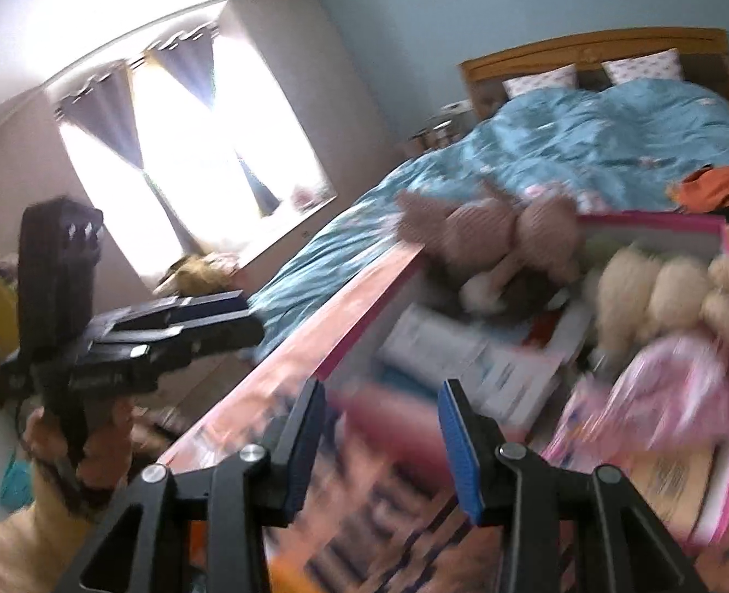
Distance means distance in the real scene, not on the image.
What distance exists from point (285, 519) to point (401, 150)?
3.059 m

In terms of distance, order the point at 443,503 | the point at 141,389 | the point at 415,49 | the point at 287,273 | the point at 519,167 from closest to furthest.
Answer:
the point at 141,389, the point at 443,503, the point at 519,167, the point at 287,273, the point at 415,49

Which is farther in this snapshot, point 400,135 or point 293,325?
point 400,135

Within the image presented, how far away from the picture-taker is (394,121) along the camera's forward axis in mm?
2603

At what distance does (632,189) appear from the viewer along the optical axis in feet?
1.926

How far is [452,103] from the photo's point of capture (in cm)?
212.3

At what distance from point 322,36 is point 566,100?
6.576ft

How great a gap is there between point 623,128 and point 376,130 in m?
2.142

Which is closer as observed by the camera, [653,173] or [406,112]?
[653,173]

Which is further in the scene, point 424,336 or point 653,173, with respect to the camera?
point 653,173

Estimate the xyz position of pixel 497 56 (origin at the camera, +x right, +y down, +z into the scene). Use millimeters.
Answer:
(800, -1505, 1577)

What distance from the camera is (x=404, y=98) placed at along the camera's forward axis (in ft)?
7.761

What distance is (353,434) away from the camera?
321mm

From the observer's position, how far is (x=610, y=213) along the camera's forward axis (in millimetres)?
230

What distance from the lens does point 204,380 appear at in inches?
81.16

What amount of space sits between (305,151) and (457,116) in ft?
3.746

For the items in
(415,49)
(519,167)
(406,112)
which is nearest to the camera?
(519,167)

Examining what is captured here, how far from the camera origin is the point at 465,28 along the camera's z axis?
5.259 feet

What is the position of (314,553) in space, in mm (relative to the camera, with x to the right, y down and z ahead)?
(-47, 225, 230)

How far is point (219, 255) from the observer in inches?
86.59

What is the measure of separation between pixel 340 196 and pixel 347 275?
5.713 feet

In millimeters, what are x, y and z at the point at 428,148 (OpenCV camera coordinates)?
(461, -1097, 2292)

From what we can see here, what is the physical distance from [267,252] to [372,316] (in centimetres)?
209.5
